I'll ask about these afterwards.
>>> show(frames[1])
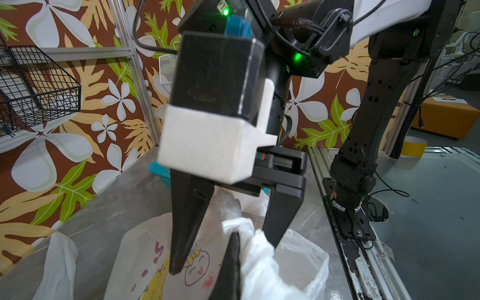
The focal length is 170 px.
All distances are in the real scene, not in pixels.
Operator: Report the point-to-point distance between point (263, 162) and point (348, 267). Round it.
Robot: The segment joining point (263, 162) and point (348, 267) has a length of 14 inches.
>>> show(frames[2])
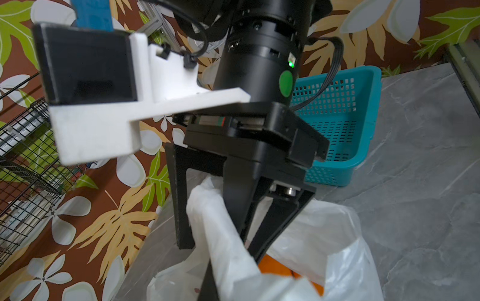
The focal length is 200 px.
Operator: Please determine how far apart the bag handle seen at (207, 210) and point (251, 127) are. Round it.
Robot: The bag handle seen at (207, 210) and point (251, 127) sit about 2 inches from each other.
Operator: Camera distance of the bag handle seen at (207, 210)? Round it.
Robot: The depth of the bag handle seen at (207, 210) is 4 inches.
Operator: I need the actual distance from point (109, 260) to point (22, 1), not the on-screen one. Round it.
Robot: Going straight from point (109, 260) to point (22, 1) covers 23 inches.
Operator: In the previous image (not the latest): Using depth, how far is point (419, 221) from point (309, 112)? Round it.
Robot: Point (419, 221) and point (309, 112) are 17 inches apart.
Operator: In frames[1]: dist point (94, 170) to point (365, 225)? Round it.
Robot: As the crow flies, point (94, 170) to point (365, 225) is 32 inches.
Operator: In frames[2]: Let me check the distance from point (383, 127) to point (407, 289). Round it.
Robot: Measured in 3D, the distance from point (383, 127) to point (407, 289) is 12 inches.
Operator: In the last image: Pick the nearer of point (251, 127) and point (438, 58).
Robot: Comparing point (251, 127) and point (438, 58), the smaller distance from the camera belongs to point (251, 127).
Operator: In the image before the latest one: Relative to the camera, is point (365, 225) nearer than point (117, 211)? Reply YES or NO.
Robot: YES
